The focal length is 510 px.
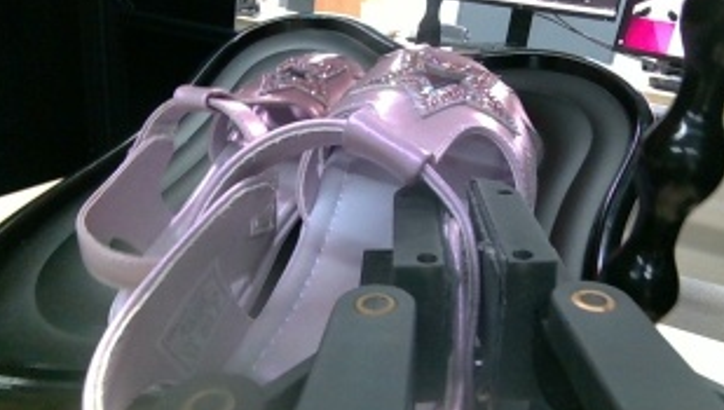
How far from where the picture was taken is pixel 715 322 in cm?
124.1

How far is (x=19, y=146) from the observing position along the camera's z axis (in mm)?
1394

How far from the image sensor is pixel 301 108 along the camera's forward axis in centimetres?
23.9

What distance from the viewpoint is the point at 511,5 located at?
160.2 centimetres

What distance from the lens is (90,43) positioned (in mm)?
1422

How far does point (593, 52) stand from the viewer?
1.582 m

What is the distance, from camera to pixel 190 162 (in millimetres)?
294

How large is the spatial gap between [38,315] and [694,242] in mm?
1533

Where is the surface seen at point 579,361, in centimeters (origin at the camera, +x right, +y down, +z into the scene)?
(2.6, 1.9, 6.0)

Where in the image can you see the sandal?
[312,202]

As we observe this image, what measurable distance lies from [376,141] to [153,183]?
14.2 centimetres

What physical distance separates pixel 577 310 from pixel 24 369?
199mm

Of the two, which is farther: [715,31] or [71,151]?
[71,151]

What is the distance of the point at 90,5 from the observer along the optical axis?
1391 millimetres

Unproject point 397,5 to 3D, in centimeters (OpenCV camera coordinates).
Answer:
(30.3, -167.8, 422.9)

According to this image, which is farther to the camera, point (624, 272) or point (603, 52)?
point (603, 52)

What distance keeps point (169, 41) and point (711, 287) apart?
5.404 ft
